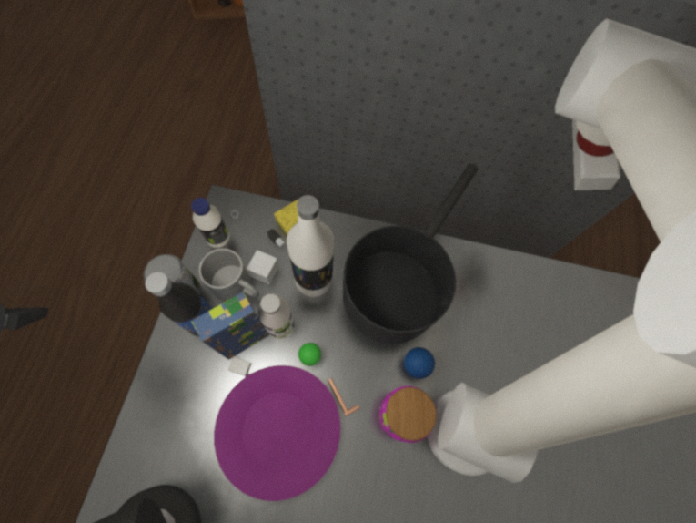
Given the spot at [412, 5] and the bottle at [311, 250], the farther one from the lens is the spot at [412, 5].
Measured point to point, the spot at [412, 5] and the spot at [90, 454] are 1.577 meters apart.
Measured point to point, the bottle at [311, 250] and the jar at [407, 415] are 0.304 meters apart.
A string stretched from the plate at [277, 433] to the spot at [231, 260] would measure 0.330 meters.
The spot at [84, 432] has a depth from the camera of 1.375 meters.
